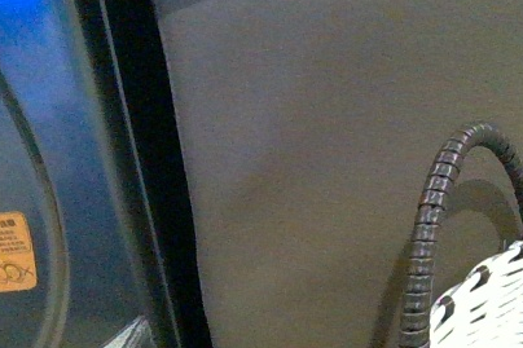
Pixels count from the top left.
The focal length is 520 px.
Robot, how far forward along the gripper's axis is the dark wrapped handle at x=434, y=230 from your fingertips? Round it.
9 cm

Lateral offset direction of the dark wrapped handle at x=434, y=230 relative to the TCP: left or right?
right

Determine the axial distance between the fingertips and the machine at x=14, y=153. Round it.
19 cm

What is the lateral distance, with direction, from the gripper tips to the machine at x=14, y=153? Round it.
18 cm left

